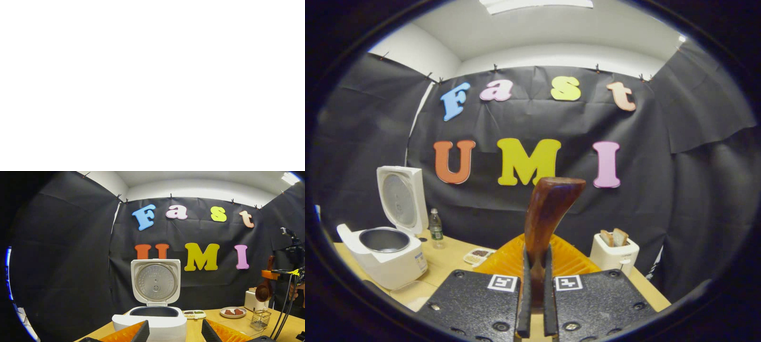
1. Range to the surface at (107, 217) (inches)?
40.1
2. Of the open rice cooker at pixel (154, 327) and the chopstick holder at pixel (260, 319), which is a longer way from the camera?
chopstick holder
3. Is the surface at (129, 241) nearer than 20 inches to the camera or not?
No.
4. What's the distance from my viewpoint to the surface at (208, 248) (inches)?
35.9
